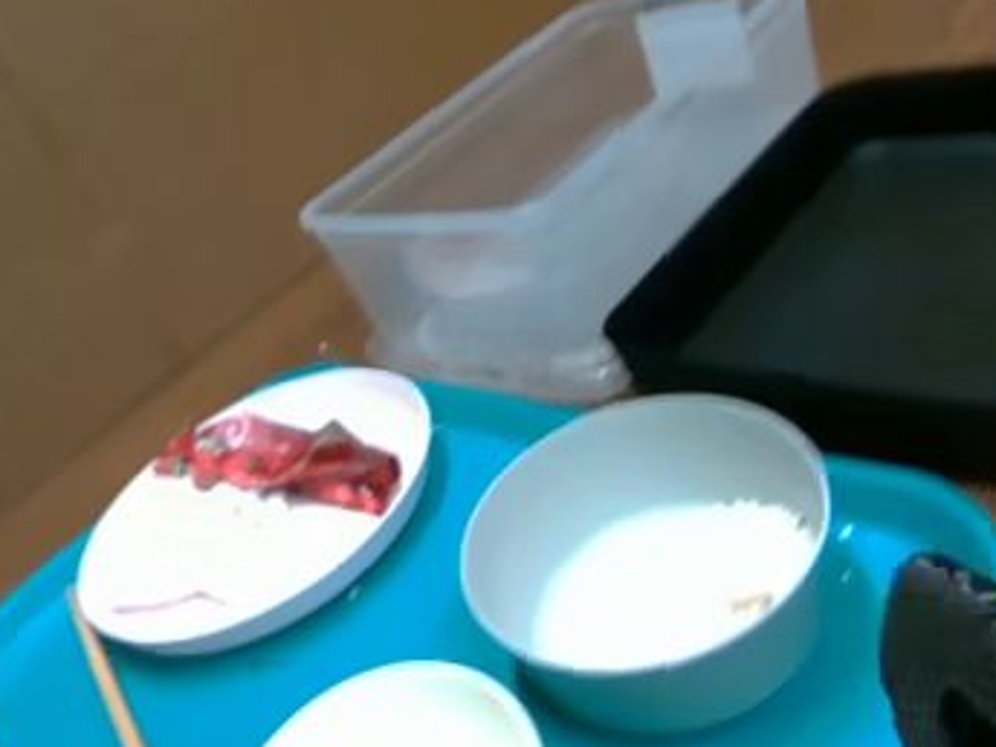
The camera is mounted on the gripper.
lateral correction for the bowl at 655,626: Right: 2.9 inches.
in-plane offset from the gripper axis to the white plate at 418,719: Left: 0.2 inches, then down: 4.9 inches.
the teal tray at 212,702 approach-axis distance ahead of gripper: 7.3 inches.
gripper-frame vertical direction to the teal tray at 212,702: Down.
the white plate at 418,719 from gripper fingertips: 5.8 inches.
